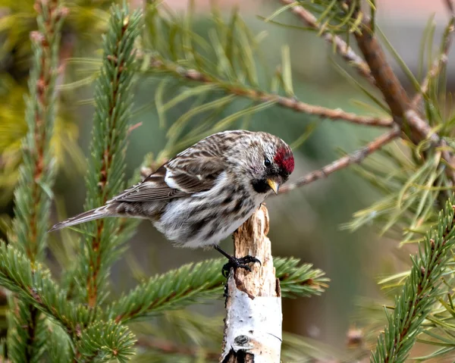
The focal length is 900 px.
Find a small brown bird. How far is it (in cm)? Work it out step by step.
Pixel: (205, 189)
Opposite edges: (50, 230), (291, 158)
Size in the image = √((291 − 50)² + (230 − 158)²) = 252 px
Real size ≈ 11.6 cm
Depth = focal length × real size / size in the image = 900 × 11.6 / 252 = 41.4 cm
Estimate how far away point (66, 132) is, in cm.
41.1
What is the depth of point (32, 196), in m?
0.315
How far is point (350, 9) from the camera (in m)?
0.313
